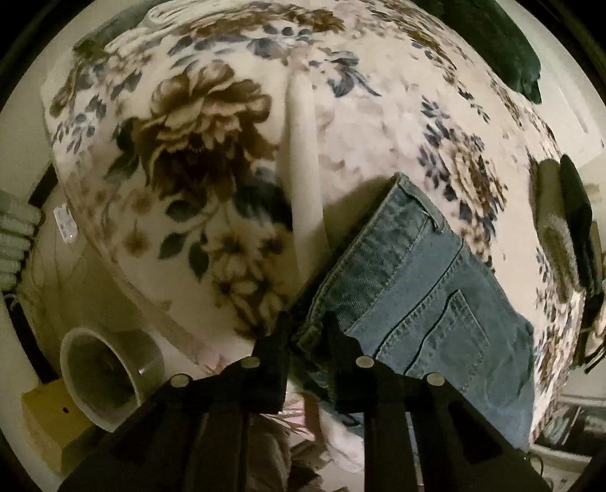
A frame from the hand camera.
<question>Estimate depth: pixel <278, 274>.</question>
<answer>approx. 7.0 inches</answer>
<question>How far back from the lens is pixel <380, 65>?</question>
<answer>approx. 9.3 inches</answer>
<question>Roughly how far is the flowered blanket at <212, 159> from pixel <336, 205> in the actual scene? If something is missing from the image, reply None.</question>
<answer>approx. 4.6 inches</answer>
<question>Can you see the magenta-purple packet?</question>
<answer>no</answer>
